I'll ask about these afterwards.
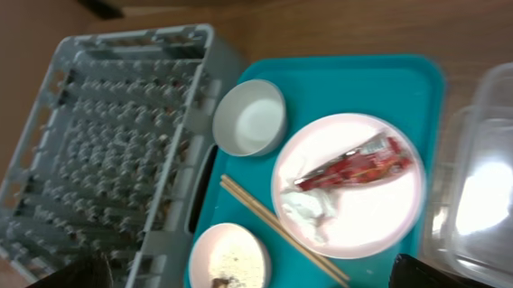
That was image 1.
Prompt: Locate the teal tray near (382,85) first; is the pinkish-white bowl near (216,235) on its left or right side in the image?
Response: Left.

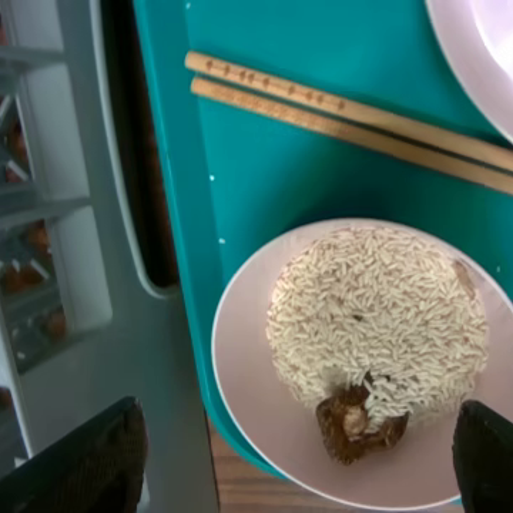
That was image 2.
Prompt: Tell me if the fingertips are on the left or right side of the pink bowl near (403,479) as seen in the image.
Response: Left.

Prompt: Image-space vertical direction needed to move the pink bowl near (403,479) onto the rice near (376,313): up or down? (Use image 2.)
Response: Up.

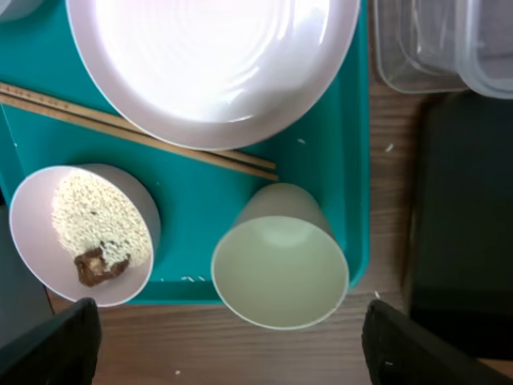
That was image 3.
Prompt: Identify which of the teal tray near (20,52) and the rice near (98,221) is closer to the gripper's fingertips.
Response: The rice.

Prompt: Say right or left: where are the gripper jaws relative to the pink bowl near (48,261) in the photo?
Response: Right.

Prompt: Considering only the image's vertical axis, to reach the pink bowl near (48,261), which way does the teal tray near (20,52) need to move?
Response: Down.

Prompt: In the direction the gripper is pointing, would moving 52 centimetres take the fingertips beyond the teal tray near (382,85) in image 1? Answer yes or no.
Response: Yes.

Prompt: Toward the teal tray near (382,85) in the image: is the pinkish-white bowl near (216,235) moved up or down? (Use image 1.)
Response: Up.

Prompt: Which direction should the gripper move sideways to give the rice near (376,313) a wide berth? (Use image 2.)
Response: Left.

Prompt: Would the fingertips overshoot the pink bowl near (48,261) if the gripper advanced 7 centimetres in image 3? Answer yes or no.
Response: No.

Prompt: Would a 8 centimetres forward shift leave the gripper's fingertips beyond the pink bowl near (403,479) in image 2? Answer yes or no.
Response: Yes.

